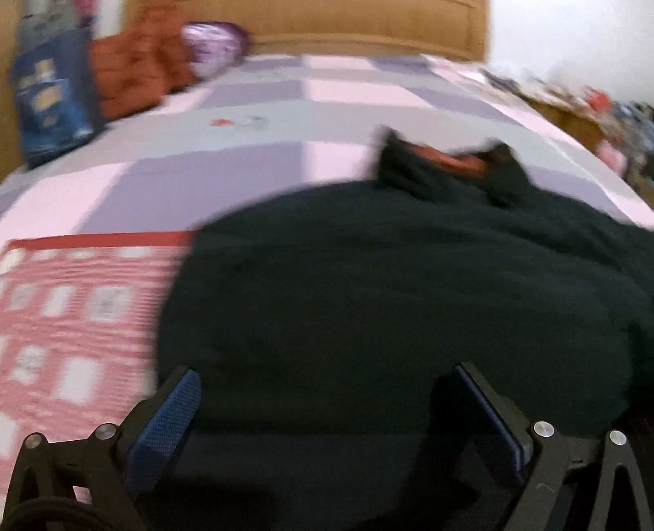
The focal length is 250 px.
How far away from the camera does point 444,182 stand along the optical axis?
0.666 ft

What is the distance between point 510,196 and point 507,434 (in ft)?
0.739

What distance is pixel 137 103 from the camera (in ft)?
1.316

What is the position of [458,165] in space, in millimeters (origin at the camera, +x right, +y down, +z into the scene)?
(145, -115, 235)

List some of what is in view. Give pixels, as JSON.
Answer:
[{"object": "red-and-white checked blanket", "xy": [77, 310]}, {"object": "large dark navy jacket", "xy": [388, 286]}]

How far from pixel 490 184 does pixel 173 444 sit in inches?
11.93

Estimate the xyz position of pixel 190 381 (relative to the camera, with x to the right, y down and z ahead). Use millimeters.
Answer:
(-54, 44, 90)

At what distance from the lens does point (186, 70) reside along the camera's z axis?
473mm

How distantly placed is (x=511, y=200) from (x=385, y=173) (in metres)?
0.126

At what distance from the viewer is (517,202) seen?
19.1 cm

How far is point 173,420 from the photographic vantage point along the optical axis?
0.236ft

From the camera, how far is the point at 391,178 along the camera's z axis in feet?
0.702

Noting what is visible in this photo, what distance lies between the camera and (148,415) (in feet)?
0.200

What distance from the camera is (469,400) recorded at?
0.257ft

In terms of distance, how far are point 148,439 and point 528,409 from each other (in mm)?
153
